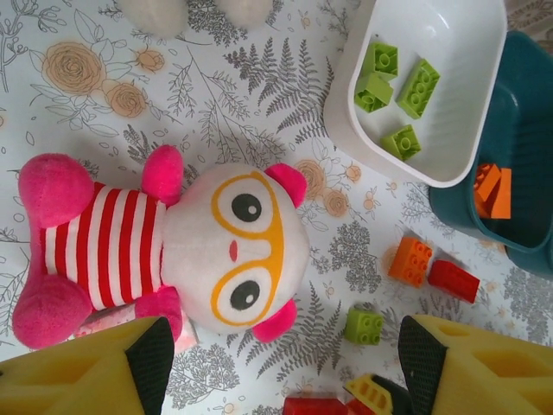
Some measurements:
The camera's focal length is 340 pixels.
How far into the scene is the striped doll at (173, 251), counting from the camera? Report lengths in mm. Around 210 millimetres.
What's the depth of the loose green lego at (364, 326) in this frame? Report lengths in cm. 33.8 centimetres, roughly.
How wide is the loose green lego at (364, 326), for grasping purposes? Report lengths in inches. Approximately 1.4 inches.
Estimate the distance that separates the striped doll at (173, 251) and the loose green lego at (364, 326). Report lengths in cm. Around 21.9 centimetres.
